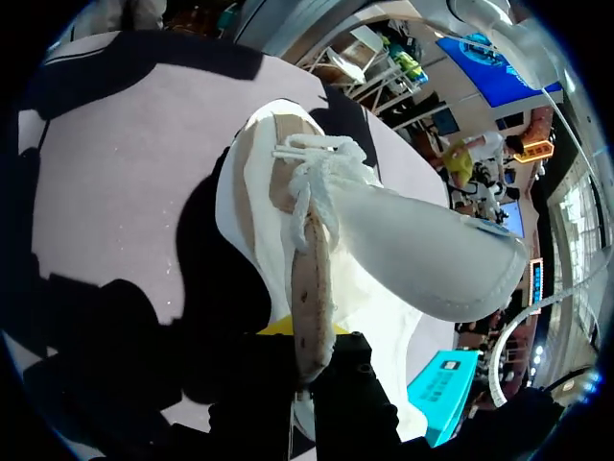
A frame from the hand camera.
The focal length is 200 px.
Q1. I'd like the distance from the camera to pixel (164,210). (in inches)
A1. Around 5.5 inches.

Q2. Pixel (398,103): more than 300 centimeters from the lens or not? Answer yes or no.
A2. No.

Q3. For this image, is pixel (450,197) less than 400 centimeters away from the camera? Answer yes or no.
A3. Yes.

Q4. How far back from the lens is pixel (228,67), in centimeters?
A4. Around 19.2 centimeters.

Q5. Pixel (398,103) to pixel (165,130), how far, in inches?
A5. Around 88.7 inches.

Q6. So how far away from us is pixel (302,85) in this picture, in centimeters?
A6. Around 27.0 centimeters.

